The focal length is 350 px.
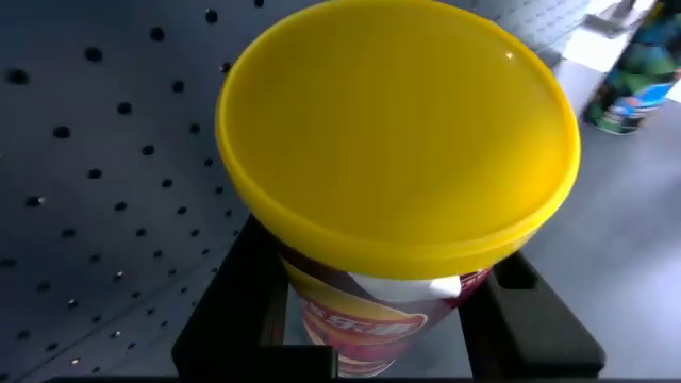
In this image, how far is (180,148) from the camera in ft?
0.67

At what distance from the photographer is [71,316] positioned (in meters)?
0.23

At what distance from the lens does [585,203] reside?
13.89 inches

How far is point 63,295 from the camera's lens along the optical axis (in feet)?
0.70

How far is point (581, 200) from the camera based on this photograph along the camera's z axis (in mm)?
356

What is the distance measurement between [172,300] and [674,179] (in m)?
0.52

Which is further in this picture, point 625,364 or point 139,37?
point 625,364

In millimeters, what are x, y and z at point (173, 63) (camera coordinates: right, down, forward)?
(-87, -70, 179)

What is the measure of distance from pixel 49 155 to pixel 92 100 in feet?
0.11

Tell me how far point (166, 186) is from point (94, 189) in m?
0.04

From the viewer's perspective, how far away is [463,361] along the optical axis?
261 millimetres

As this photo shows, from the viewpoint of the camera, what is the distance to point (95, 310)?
237 millimetres

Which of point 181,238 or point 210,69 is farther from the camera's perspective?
point 181,238

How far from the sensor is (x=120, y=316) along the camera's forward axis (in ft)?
0.84

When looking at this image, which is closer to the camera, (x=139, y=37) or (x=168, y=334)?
(x=139, y=37)

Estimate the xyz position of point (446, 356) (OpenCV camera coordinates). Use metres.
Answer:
(0.082, 0.123, 0.264)

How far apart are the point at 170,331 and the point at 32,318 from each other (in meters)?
0.10

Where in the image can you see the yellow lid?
(399, 160)
